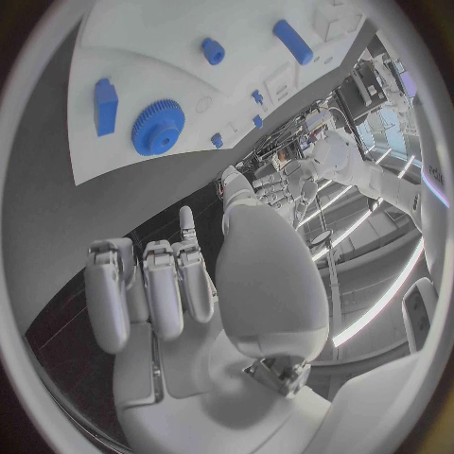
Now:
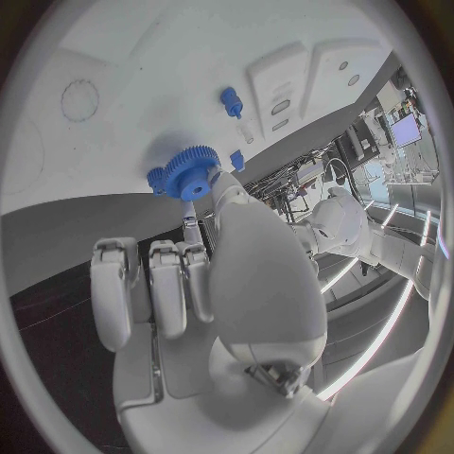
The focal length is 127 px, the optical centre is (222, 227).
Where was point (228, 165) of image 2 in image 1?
[251, 126]
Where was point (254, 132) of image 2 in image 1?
[268, 105]
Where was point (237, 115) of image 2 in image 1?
[260, 102]
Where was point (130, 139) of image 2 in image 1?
[212, 119]
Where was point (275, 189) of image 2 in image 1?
[286, 138]
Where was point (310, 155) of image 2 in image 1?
[314, 105]
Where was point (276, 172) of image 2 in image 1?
[286, 123]
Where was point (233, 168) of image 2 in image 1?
[254, 126]
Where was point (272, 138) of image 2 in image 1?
[279, 103]
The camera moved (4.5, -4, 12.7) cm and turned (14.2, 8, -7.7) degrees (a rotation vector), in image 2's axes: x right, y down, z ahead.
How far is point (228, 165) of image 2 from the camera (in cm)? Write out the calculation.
In image 1: (251, 126)
Lens distortion: too large to triangulate
Estimated depth ≈ 22.7 cm
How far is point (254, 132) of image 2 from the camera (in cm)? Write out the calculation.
In image 1: (268, 105)
Lens distortion: too large to triangulate
Estimated depth ≈ 15.7 cm
